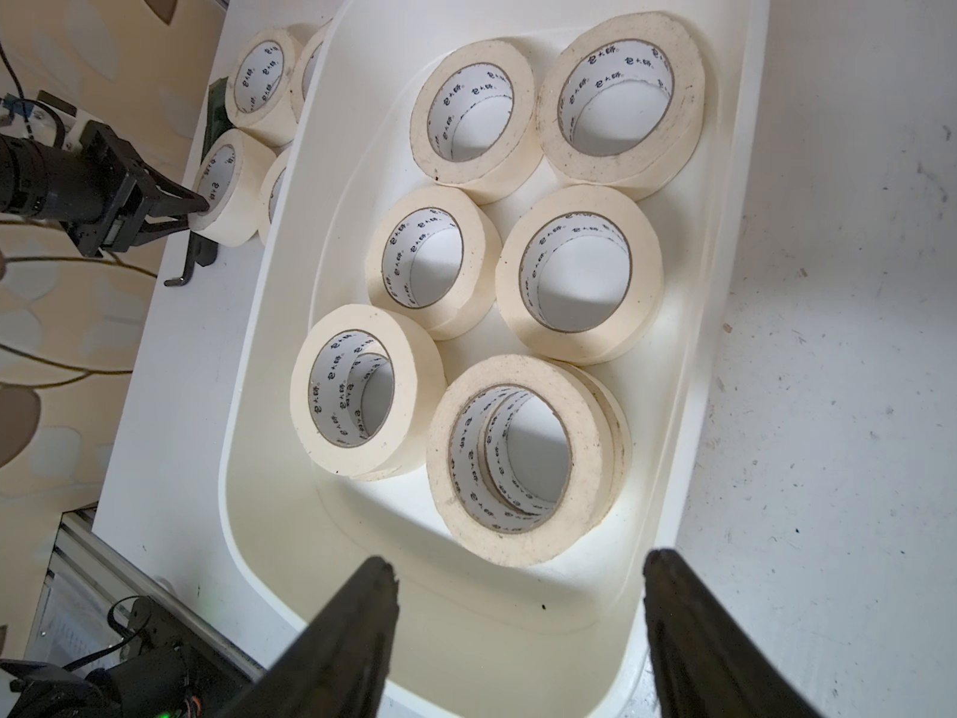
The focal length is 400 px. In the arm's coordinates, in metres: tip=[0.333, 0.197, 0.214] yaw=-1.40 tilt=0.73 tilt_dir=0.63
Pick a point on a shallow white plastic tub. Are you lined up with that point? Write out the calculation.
Shallow white plastic tub: pixel (513, 641)
Where the gripper would land, going straight down: (617, 491)
Offset right in the image ≈ -0.079 m
Offset up in the image ≈ -0.104 m
Image right, in the arm's axes = (cos(yaw), sin(yaw)) = (cos(-1.40), sin(-1.40)) = (0.170, -0.985)
Image up, in the arm's axes = (-sin(yaw), cos(yaw)) = (0.985, 0.170)
Move = offset right × image right + offset up × image up = -0.079 × (0.170, -0.985) + (-0.104) × (0.985, 0.170) = (-0.116, 0.060) m
Target = tip + move = (0.333, 0.197) + (-0.116, 0.060) = (0.217, 0.257) m
Length of the move = √((-0.116)² + 0.060²) = 0.131 m
Lined up (within 0.02 m)? 0.131 ≥ 0.02, so no
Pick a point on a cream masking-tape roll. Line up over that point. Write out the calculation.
Cream masking-tape roll: pixel (637, 48)
Where the gripper would land, going straight down: (617, 491)
Offset right in the image ≈ 0.026 m
Offset up in the image ≈ 0.280 m
Image right, in the arm's axes = (cos(yaw), sin(yaw)) = (cos(-1.40), sin(-1.40)) = (0.170, -0.985)
Image up, in the arm's axes = (-sin(yaw), cos(yaw)) = (0.985, 0.170)
Move = offset right × image right + offset up × image up = 0.026 × (0.170, -0.985) + 0.280 × (0.985, 0.170) = (0.280, 0.022) m
Target = tip + move = (0.333, 0.197) + (0.280, 0.022) = (0.613, 0.219) m
Length of the move = √(0.280² + 0.022²) = 0.281 m
Lined up before moving (within 0.02 m)? 0.281 ≥ 0.02, so no
